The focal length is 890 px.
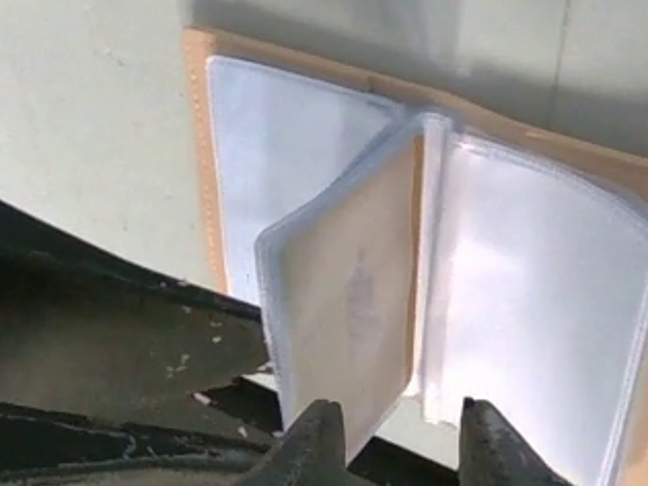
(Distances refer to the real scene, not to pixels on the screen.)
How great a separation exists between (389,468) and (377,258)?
11.2 centimetres

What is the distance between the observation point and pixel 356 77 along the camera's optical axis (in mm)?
223

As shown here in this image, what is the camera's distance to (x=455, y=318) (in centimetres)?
22.7

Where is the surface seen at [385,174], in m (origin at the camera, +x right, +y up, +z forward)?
(0.015, 0.016, 0.206)

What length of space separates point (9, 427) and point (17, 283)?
4.1 centimetres

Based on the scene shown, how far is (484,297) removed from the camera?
0.718 ft

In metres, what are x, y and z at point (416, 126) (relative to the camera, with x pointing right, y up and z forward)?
(0.022, 0.027, 0.210)

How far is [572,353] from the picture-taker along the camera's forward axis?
0.218 meters

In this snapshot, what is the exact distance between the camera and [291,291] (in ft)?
0.618

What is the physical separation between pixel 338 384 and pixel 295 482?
0.394ft

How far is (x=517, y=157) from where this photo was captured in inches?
7.76

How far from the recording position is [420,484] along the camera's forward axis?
11.49 inches

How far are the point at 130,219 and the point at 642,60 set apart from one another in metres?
0.187

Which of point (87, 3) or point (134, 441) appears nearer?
point (134, 441)

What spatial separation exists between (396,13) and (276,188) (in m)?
0.068

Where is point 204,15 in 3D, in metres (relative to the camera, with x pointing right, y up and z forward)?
(-0.031, 0.060, 0.242)

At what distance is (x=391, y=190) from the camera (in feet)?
0.692

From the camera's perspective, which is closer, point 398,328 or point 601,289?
point 601,289

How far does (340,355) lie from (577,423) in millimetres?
69

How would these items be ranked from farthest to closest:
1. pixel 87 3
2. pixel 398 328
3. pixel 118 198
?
pixel 118 198 > pixel 87 3 > pixel 398 328

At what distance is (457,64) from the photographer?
20.4cm

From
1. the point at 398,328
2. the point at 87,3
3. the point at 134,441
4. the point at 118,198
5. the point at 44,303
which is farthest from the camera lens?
the point at 118,198

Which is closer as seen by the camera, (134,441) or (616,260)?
(134,441)
